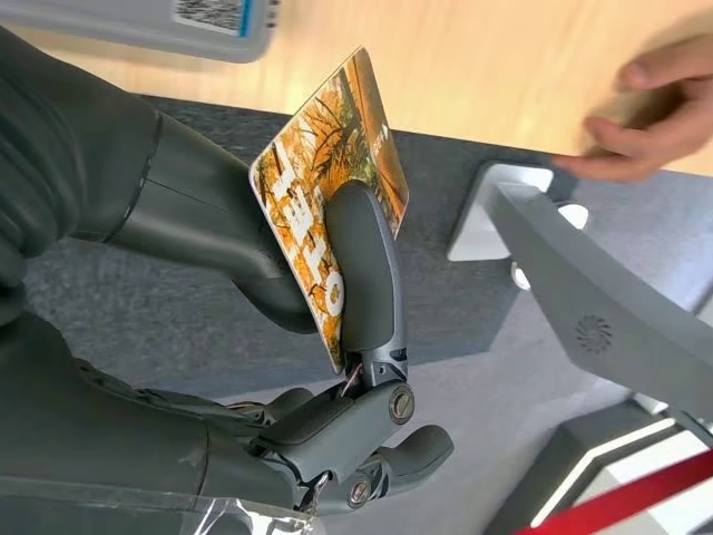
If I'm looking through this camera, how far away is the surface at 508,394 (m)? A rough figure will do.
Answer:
That's 2.35 m.
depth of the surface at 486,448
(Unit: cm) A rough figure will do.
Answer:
Its depth is about 263 cm.
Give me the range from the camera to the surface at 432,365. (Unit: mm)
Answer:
Its depth is about 1878 mm.
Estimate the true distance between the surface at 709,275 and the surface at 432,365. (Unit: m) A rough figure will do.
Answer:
1.99 m
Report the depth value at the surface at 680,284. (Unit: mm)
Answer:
Depth: 2638 mm.
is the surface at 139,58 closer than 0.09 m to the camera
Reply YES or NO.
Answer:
NO
